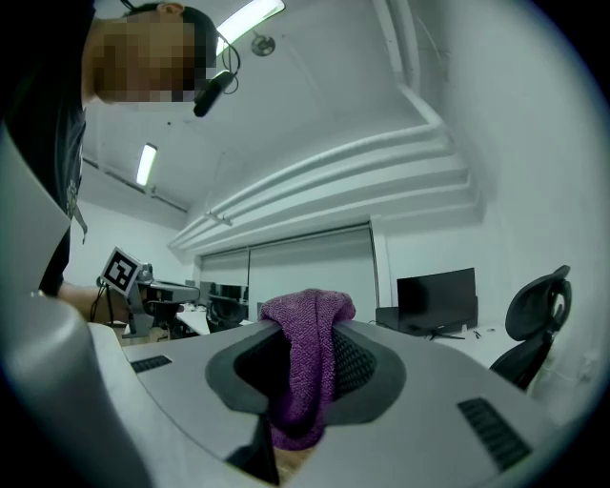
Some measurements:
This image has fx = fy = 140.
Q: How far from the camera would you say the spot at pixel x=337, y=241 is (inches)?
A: 60.0 in.
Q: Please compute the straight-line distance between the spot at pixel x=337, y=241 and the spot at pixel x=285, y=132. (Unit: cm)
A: 179.2 cm.
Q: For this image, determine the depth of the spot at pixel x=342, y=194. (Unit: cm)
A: 129.9 cm.
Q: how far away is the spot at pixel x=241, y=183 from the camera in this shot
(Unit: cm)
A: 219.8 cm.
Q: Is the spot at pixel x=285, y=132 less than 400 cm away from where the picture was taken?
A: Yes.
